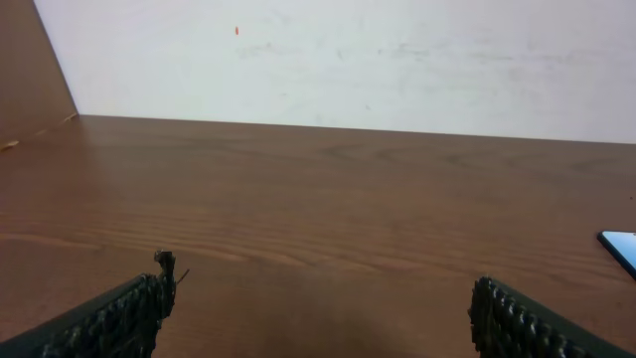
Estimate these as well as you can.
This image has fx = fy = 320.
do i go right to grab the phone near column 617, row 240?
Yes

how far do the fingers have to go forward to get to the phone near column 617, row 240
Along the gripper's pointing direction, the phone near column 617, row 240 lies ahead of the fingertips by 21.5 cm.

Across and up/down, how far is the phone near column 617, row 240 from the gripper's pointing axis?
To line the gripper up with the phone near column 617, row 240 in its own frame, it should move 32.5 cm right and 14.2 cm down.

